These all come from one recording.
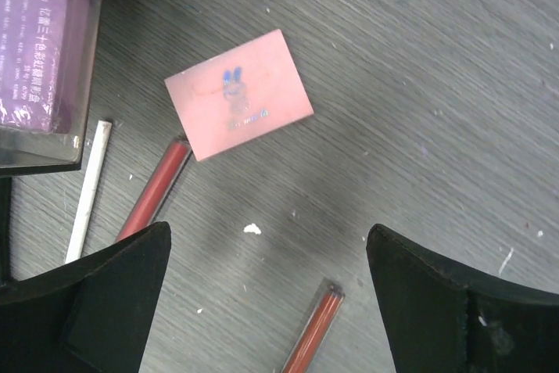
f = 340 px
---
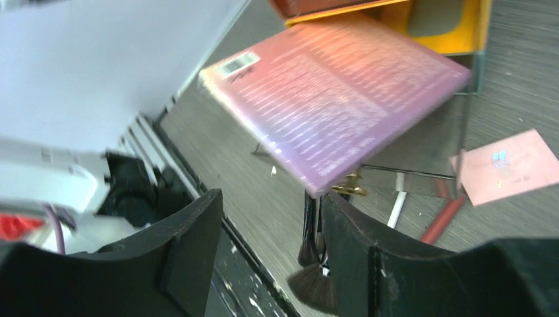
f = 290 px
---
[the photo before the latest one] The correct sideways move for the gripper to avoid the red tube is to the right.
